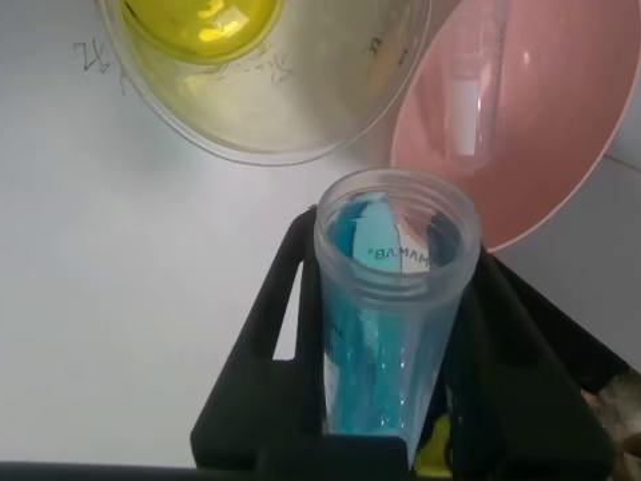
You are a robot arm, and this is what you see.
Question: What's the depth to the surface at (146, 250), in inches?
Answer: 9.4 in

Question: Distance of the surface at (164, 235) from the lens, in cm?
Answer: 23.9 cm

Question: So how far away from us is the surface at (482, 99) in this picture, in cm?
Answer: 22.0 cm

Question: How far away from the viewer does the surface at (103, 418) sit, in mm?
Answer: 296 mm

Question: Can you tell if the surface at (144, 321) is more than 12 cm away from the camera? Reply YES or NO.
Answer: YES

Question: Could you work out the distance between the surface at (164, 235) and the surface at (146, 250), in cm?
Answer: 1.3 cm

